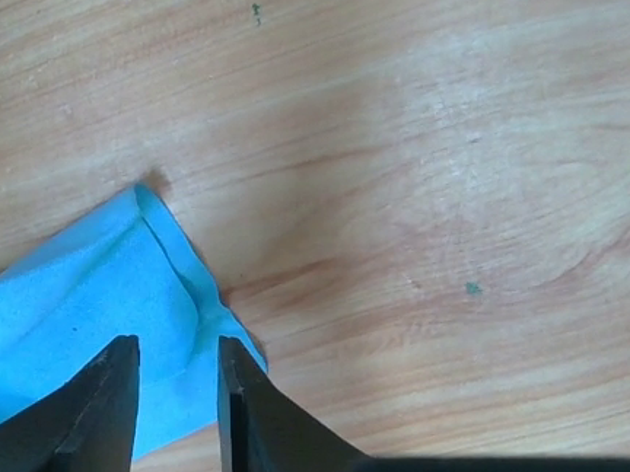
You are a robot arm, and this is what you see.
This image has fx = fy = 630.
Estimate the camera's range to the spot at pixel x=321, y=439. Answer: 87 mm.
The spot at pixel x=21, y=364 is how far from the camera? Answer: 161 mm.
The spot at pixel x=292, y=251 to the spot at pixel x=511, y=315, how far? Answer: 55 mm.
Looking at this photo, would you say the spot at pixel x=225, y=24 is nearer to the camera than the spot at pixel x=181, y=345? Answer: Yes.
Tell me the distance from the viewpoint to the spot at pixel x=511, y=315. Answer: 160 mm.
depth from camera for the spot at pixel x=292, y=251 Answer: 158 mm.
